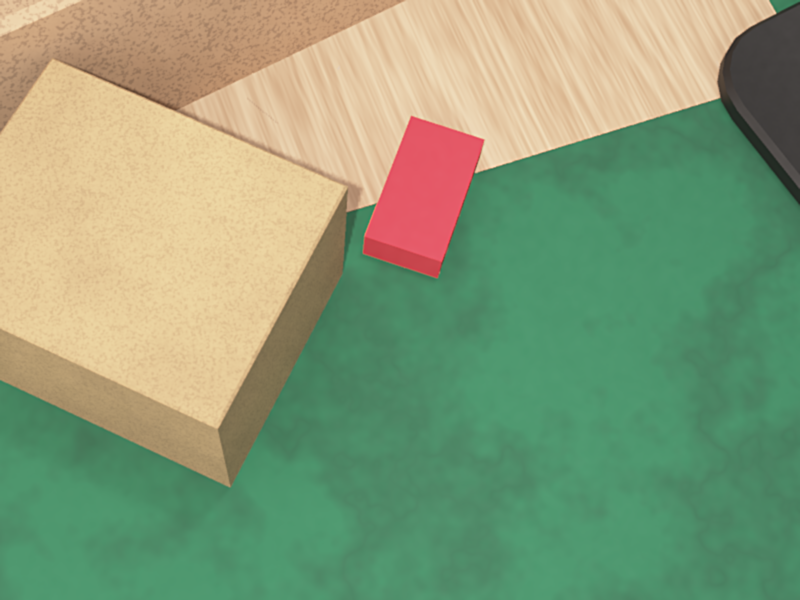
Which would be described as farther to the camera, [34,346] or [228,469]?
[228,469]

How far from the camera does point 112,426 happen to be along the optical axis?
36.7cm

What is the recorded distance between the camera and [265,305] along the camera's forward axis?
32.9 cm

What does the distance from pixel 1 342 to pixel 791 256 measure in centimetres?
25.3

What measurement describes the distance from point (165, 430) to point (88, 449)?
0.04m

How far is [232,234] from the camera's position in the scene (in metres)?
0.34

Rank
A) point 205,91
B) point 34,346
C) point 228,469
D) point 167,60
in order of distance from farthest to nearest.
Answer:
point 205,91
point 167,60
point 228,469
point 34,346

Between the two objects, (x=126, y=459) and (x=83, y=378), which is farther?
(x=126, y=459)

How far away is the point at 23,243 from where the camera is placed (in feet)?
1.09

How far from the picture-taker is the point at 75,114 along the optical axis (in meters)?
0.35

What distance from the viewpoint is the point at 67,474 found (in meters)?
0.37

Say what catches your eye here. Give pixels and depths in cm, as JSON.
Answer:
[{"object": "block", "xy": [423, 196], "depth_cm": 39.9}]

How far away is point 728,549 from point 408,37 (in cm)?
20.4

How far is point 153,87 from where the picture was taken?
0.40m

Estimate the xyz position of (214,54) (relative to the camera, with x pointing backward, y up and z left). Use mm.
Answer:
(-405, 80, 61)

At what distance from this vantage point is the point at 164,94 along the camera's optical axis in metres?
0.41

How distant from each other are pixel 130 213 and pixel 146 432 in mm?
64

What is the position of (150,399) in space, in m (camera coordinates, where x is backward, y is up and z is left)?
(-0.319, -0.026, 0.064)
